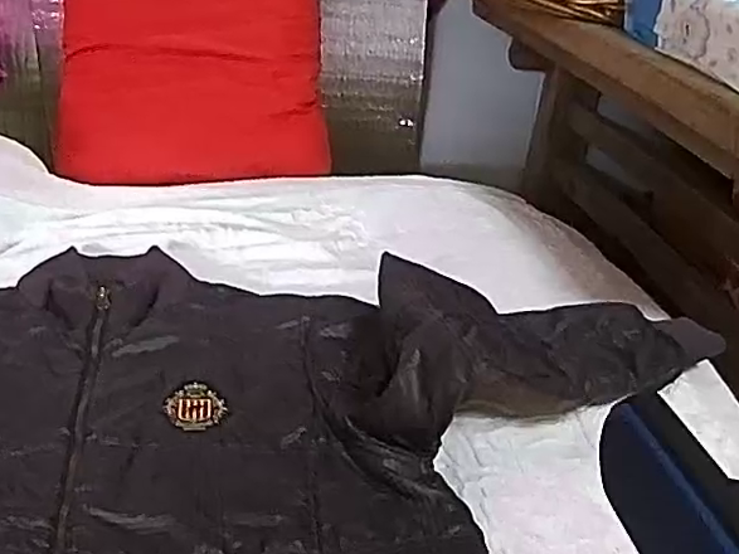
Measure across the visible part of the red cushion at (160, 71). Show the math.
Actual span ≈ 38.4 cm
Edges: (62, 77), (320, 62)
Apparent span = √((320 - 62)² + (77 - 62)²) = 258 px
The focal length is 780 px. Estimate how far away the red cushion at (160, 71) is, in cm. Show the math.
Depth = focal length × actual span / apparent span = 780 × 38.4 / 258 = 116.1 cm
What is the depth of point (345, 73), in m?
1.278
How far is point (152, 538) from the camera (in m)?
0.443
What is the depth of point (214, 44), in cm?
112.9
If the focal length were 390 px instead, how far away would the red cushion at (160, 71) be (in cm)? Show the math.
Depth = focal length × actual span / apparent span = 390 × 38.4 / 258 = 58.0 cm
